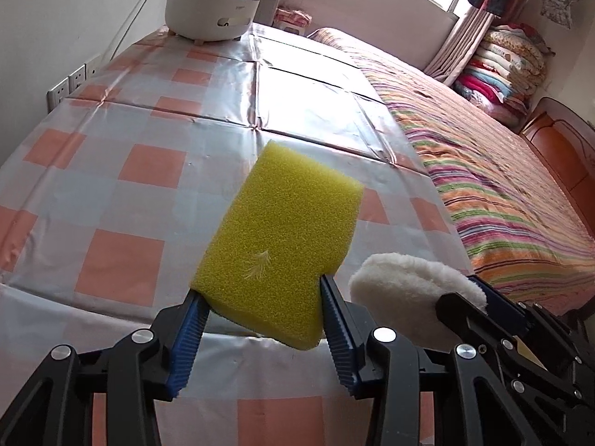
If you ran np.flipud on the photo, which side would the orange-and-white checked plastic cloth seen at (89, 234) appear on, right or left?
left
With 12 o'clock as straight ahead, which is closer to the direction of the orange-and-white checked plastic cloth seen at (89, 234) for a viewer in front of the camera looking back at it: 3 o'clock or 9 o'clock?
3 o'clock
